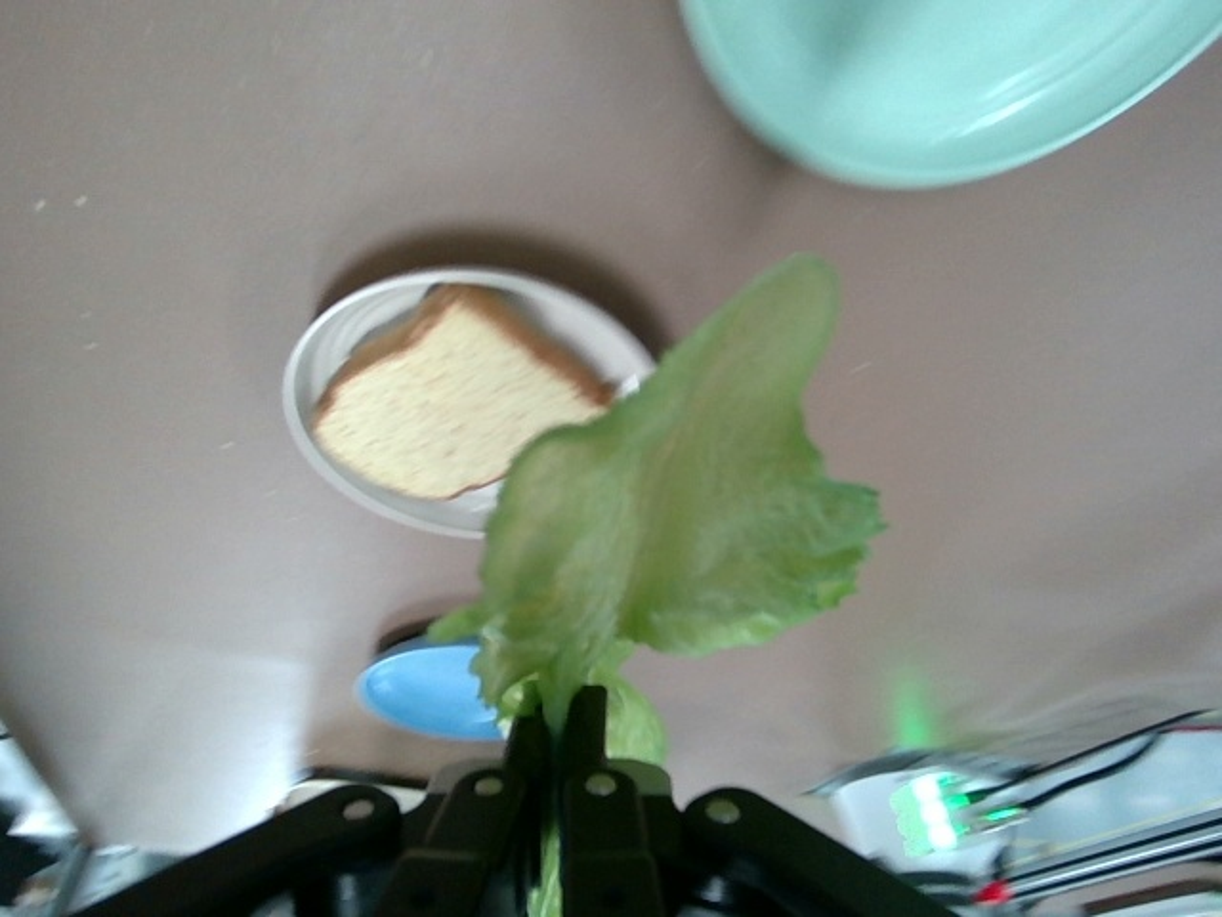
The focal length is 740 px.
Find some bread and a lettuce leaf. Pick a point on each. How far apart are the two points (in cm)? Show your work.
Bread: at (430, 409), depth: about 37.6 cm
Lettuce leaf: at (676, 524), depth: about 14.5 cm
Offset across the image: about 11.3 cm
Depth offset = 37.6 - 14.5 = 23.1 cm
Distance = sqrt(offset across the image^2 + depth offset^2) = sqrt(11.3^2 + 23.1^2) = 25.7 cm
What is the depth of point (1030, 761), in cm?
87.1
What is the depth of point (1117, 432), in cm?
43.5
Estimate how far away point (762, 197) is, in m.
0.32
